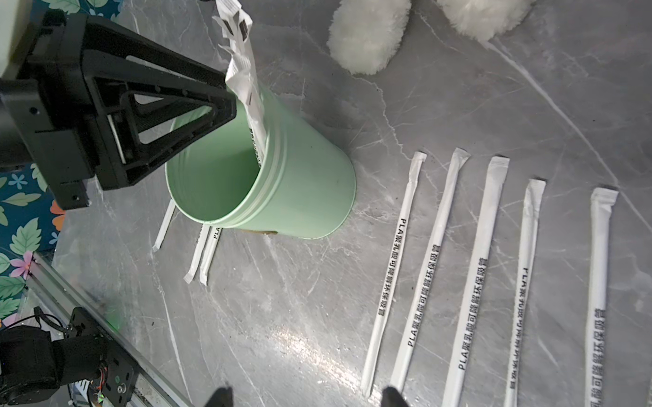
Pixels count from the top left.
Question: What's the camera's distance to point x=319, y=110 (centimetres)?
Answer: Around 38 centimetres.

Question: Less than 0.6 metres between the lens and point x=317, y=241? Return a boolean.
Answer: True

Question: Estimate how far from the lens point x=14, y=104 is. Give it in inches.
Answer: Around 5 inches.

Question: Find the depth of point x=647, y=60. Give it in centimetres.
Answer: Around 27 centimetres.

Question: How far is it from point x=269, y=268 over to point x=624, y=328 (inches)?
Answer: Around 12 inches.

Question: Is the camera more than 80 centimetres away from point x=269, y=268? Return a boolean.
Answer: False

